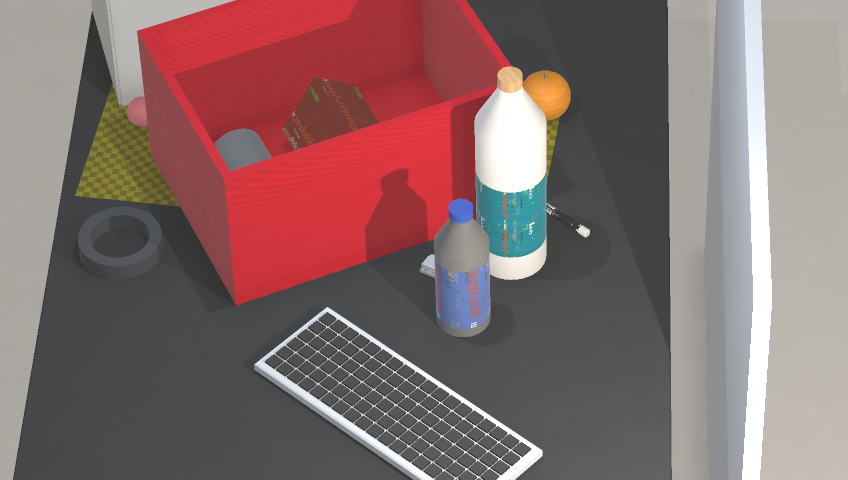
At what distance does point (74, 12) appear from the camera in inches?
226.56

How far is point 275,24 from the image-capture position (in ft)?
14.395

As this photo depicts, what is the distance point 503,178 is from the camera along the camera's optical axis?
13.670 feet

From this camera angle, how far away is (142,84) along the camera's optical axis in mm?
4518

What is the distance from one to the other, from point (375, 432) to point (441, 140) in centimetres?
38.8

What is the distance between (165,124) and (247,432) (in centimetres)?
44.5

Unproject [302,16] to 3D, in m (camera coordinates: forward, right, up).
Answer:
(4.398, -0.157, 0.289)

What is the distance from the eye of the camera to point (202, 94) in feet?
14.488

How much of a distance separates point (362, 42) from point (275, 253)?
37.7 cm

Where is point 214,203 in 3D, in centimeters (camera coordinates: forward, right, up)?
(420.7, -25.9, 4.5)

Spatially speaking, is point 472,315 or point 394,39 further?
point 394,39

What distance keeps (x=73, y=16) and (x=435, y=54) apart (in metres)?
1.403

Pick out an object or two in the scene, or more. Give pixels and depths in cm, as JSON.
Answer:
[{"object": "ball", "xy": [137, 111], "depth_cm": 447.9}, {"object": "bottle", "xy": [512, 178], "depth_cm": 416.5}]

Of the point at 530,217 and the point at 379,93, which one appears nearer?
the point at 530,217

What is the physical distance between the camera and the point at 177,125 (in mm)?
4264

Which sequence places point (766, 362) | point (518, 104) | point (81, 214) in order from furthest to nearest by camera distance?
point (81, 214) > point (518, 104) > point (766, 362)

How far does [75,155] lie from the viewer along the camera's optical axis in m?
4.472

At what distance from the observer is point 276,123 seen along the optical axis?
4500 millimetres
